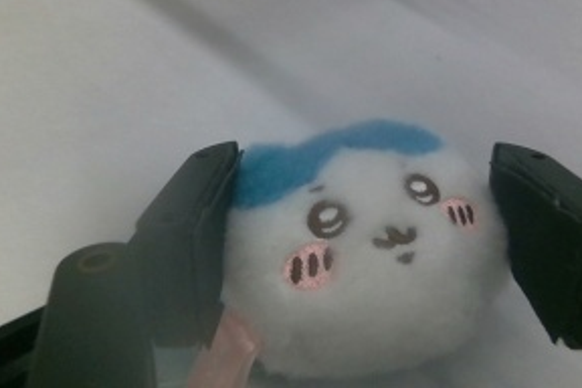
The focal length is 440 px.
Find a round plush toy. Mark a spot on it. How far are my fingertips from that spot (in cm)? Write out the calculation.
Where the fingertips would meet: at (359, 170), depth ≈ 11.2 cm
Round plush toy: at (364, 255), depth ≈ 7.0 cm
Forward = object depth - fingertip depth = 7.0 - 11.2 = -4.2 cm
Right of the fingertips ≈ -0.2 cm
Down from the fingertips ≈ 1.1 cm
Total distance = sqrt(forward^2 + right^2 + down^2) = sqrt((-4.2)^2 + (-0.2)^2 + 1.1^2) = 4.3 cm
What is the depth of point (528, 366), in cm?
10.7
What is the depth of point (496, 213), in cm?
8.3
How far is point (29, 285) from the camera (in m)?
0.114
